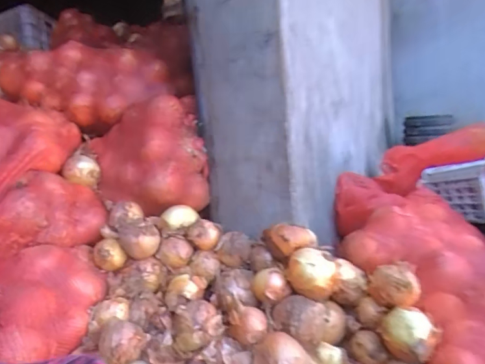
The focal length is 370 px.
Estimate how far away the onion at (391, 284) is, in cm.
74.7
